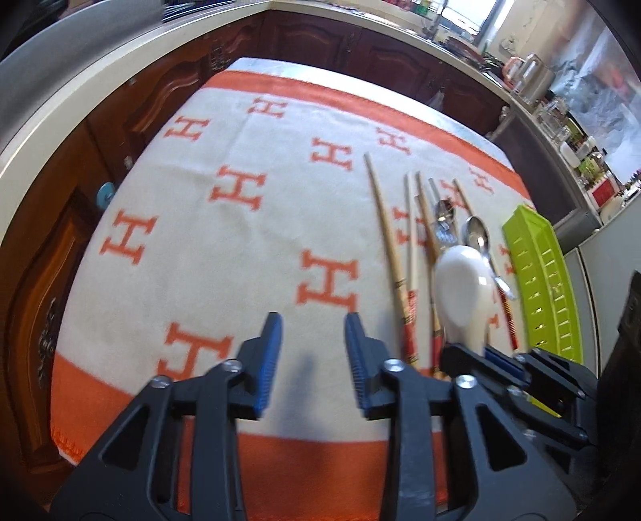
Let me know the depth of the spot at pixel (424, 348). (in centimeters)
Roughly 17.9 centimeters from the viewpoint.
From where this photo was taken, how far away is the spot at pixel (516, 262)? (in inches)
Depth: 10.1 inches.
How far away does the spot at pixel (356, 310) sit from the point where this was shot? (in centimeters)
About 18.2 centimeters.
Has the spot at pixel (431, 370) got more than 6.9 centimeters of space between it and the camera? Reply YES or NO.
YES.
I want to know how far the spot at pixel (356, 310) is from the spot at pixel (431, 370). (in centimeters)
I'd say 8.4 centimeters.
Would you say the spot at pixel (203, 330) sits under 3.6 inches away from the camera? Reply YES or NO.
NO.
